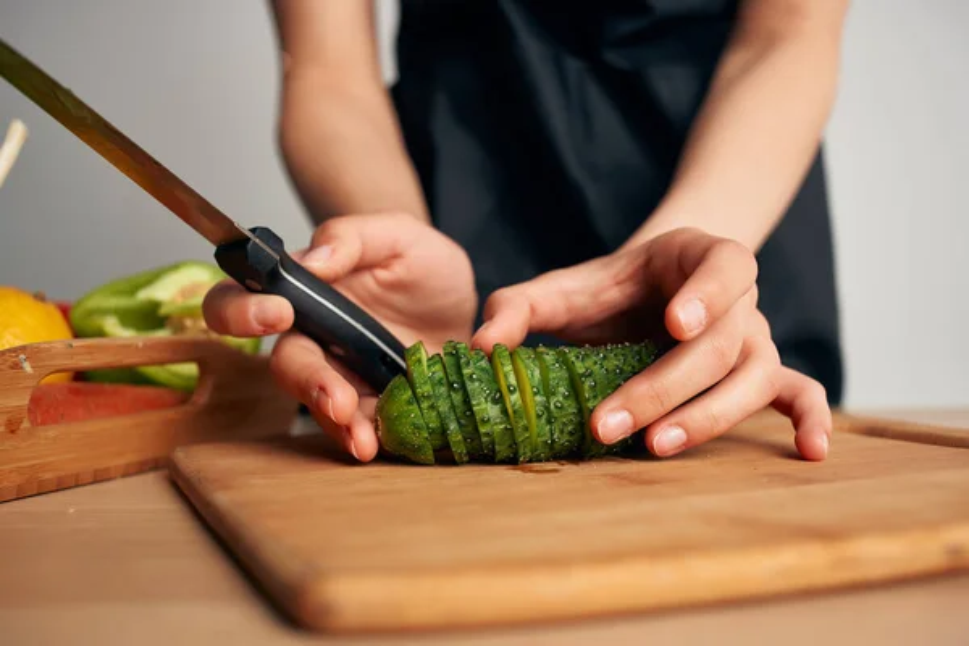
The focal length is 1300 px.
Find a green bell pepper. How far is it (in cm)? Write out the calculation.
Location: (154, 318)
Endpoints: (73, 327), (259, 338)
Apparent span = sqrt((259 - 73)^2 + (338 - 327)^2) = 186 px
Physical span: about 9.2 cm
Depth = focal length * physical span / apparent span = 1300 * 9.2 / 186 = 64.3 cm
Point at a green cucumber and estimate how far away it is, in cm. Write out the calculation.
Location: (506, 404)
Endpoints: (377, 417), (654, 359)
Apparent span = sqrt((654 - 377)^2 + (417 - 359)^2) = 283 px
Physical span: about 9.6 cm
Depth = focal length * physical span / apparent span = 1300 * 9.6 / 283 = 44.1 cm
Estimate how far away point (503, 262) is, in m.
0.656
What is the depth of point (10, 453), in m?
0.441
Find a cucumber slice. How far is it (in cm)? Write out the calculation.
Location: (461, 402)
Endpoints: (446, 343), (477, 459)
Apparent span = sqrt((477 - 446)^2 + (459 - 343)^2) = 120 px
Physical span: about 4.1 cm
Depth = focal length * physical span / apparent span = 1300 * 4.1 / 120 = 44.4 cm
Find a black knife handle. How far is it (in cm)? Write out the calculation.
Location: (315, 307)
Endpoints: (228, 243), (401, 373)
Apparent span = sqrt((401 - 228)^2 + (373 - 243)^2) = 216 px
Physical span: about 8.0 cm
Depth = focal length * physical span / apparent span = 1300 * 8.0 / 216 = 48.1 cm
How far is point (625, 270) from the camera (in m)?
0.505
